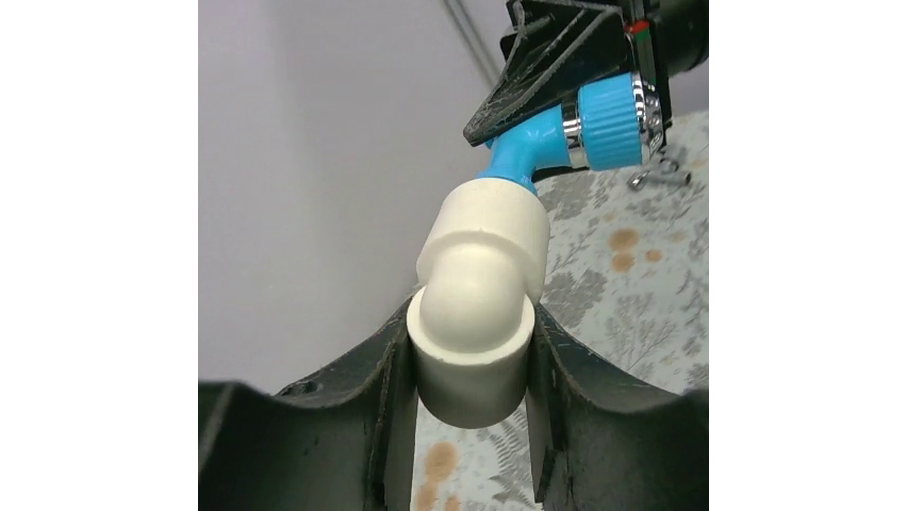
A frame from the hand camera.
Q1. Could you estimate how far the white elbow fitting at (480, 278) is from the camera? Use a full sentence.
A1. The image puts the white elbow fitting at (480, 278) at a depth of 10.9 centimeters.

